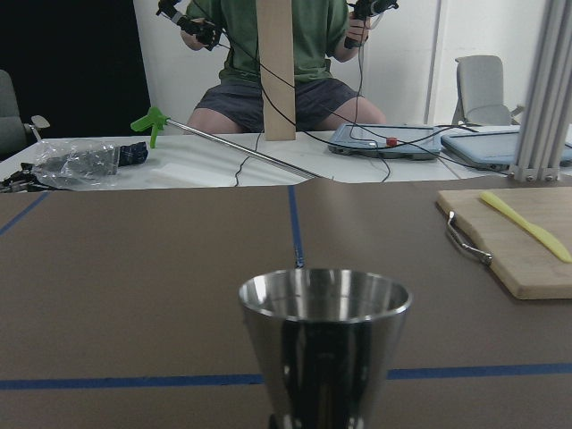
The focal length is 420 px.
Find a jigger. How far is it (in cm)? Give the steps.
Pixel: (300, 340)
Opposite edges: (254, 349), (394, 349)
Size in the image = 394 - 254 = 140 px
Physical size: about 6.7 cm
Distance from the camera = focal length * physical size / size in the image = 420 * 6.7 / 140 = 20.1 cm
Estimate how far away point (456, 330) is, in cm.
37.8
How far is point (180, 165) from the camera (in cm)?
108.3
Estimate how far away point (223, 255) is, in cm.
50.0
